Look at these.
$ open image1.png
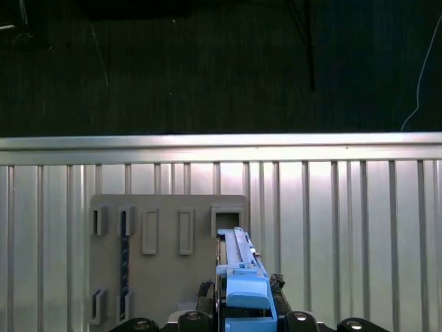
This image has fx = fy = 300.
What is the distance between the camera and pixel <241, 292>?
Estimated at 12 centimetres.
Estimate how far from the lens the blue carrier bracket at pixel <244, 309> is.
Close to 12 centimetres.
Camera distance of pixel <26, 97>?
I'd say 122 centimetres.
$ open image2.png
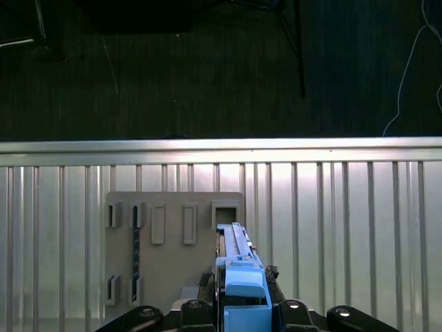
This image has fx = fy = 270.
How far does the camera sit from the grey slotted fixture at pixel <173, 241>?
40 centimetres.
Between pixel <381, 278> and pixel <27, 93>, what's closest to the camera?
That would be pixel <381, 278>.
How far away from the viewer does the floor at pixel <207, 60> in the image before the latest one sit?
123 centimetres or so.
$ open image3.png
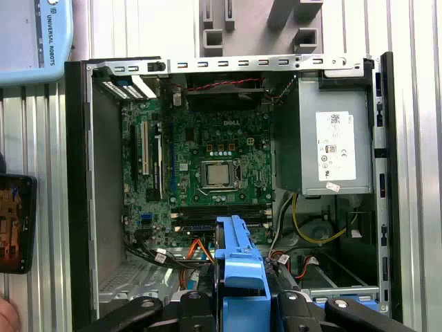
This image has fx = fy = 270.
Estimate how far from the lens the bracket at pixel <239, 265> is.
Roughly 12 centimetres.
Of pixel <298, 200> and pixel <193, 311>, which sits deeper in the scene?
Pixel <298, 200>.
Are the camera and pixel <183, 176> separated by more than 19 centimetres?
Yes.
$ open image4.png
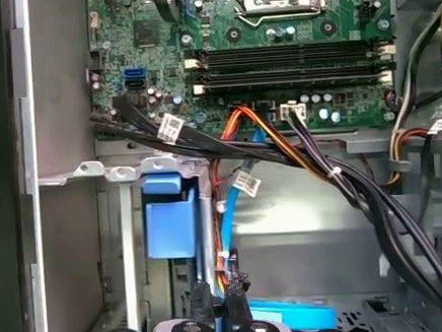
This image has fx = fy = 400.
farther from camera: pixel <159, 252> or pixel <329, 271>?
My answer is pixel <329, 271>.
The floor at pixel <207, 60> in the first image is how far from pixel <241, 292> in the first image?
121 centimetres
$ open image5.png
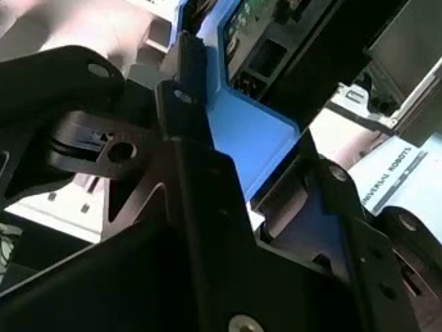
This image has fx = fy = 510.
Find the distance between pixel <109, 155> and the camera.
Around 11 centimetres.
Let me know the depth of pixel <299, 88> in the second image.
Looks like 124 centimetres.
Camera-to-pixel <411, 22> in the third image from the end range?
About 47 centimetres from the camera.
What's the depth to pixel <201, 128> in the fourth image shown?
Depth: 33 centimetres.
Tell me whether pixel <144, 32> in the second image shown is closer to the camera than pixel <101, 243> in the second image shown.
No.
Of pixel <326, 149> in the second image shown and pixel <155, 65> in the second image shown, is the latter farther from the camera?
Yes.
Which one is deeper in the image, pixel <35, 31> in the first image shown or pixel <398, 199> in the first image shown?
Pixel <35, 31> in the first image shown is the farther one.
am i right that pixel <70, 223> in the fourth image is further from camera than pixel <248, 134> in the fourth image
No.
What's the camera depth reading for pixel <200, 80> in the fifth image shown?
Roughly 13 centimetres from the viewpoint.
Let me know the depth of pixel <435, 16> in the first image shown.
Maybe 126 centimetres.
